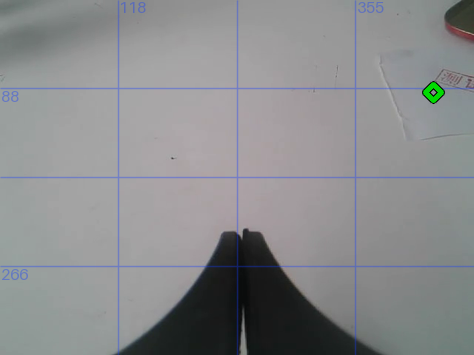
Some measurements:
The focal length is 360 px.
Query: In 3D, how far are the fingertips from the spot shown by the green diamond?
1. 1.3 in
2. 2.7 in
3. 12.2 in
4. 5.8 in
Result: 3
